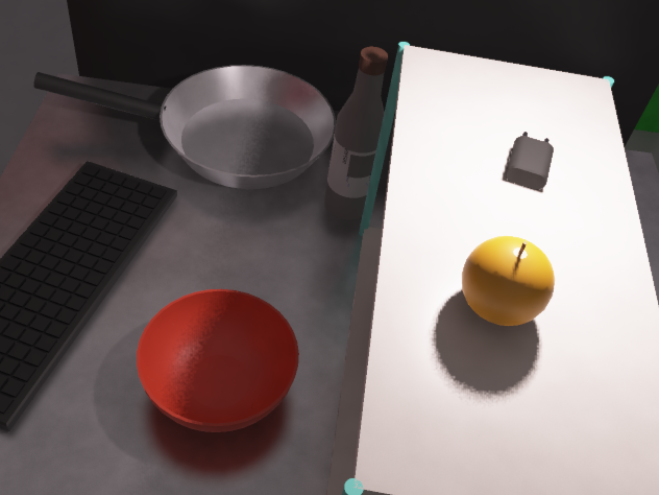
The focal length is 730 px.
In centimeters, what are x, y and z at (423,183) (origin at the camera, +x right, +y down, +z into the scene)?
(7.7, -5.2, 59.4)

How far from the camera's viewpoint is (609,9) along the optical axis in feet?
3.474

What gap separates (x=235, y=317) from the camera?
2.597ft

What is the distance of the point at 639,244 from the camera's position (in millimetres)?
575

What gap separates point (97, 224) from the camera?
87.1 cm

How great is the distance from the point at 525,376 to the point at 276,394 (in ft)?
1.053

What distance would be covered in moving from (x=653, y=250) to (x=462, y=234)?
20.80 inches

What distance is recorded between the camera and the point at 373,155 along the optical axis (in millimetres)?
872

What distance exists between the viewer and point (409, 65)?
0.704 m

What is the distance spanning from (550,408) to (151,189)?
61.2 cm

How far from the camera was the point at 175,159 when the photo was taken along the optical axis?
3.233ft

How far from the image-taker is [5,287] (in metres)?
0.795

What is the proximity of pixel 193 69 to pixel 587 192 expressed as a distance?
76.3 centimetres

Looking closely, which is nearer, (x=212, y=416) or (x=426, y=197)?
(x=426, y=197)

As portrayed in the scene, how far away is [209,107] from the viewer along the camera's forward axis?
1061mm

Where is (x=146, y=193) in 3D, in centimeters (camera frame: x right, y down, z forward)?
(-23.1, -6.8, 91.4)

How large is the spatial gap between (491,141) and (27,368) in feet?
1.659

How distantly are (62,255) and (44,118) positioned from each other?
0.274 metres

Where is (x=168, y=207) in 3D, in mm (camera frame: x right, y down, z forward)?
(-204, -51, 919)
